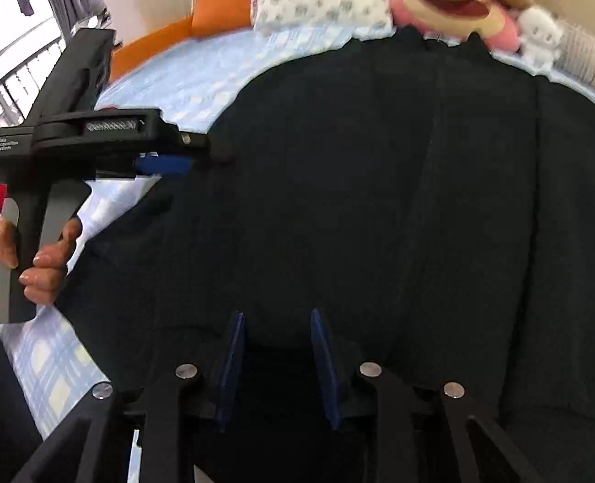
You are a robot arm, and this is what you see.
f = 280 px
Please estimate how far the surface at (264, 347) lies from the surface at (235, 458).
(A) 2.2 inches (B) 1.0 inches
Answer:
A
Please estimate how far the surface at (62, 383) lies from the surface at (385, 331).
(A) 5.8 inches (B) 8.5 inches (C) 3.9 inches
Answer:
B
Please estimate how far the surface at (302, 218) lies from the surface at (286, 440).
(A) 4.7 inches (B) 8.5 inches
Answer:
A
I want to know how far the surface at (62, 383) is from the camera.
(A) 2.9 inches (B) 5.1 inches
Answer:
B
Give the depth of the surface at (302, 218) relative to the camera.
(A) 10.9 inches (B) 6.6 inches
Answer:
B
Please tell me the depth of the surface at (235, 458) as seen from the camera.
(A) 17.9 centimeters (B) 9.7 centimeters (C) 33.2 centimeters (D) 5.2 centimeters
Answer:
B
